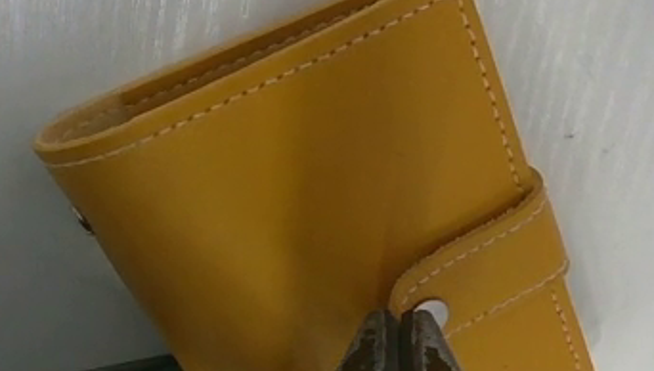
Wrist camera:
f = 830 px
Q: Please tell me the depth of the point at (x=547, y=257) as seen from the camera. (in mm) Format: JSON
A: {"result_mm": 157}
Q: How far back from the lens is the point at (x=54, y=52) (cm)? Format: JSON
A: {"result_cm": 14.6}
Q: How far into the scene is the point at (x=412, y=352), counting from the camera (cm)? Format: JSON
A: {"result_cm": 11.8}
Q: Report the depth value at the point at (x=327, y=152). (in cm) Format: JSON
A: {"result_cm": 14.2}
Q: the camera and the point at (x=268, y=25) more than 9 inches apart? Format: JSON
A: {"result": false}
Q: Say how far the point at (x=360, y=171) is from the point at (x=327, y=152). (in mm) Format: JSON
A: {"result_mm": 7}
